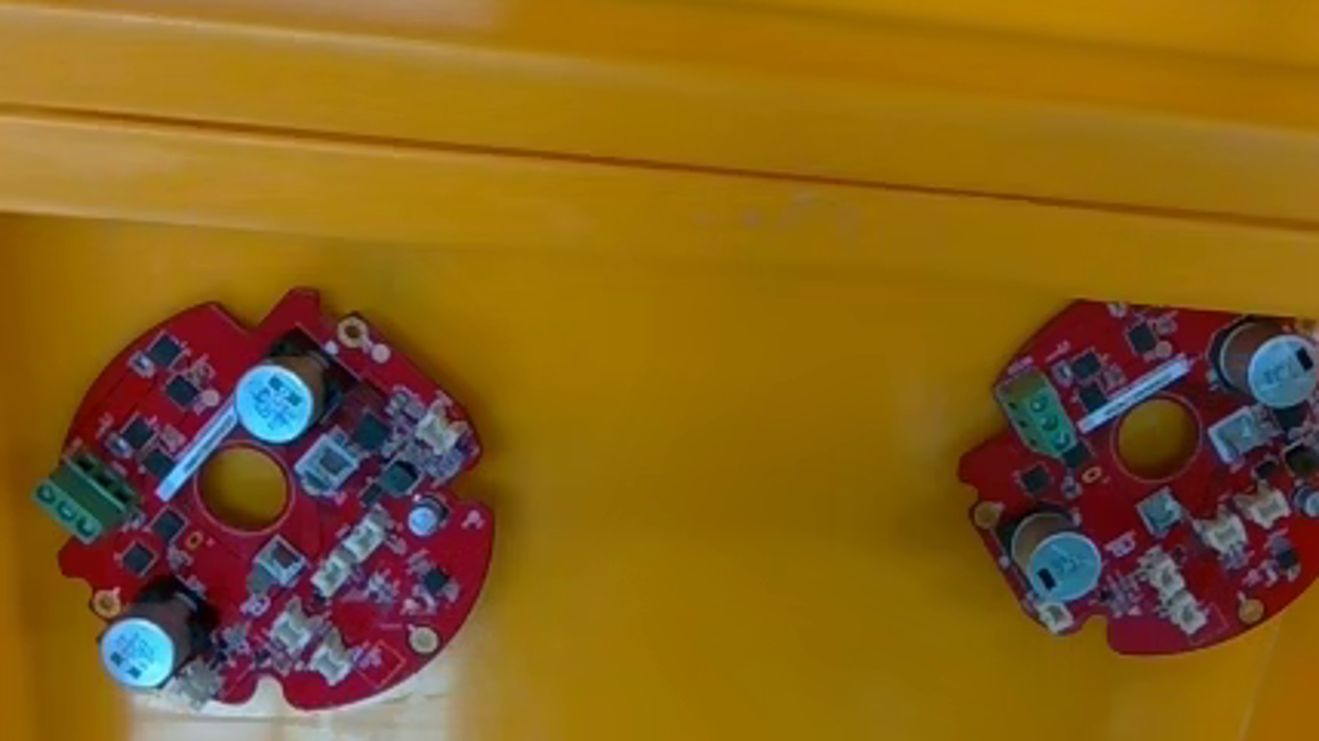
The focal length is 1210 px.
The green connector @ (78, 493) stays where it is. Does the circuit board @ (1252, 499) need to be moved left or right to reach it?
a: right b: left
b
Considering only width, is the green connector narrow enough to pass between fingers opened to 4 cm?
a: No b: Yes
b
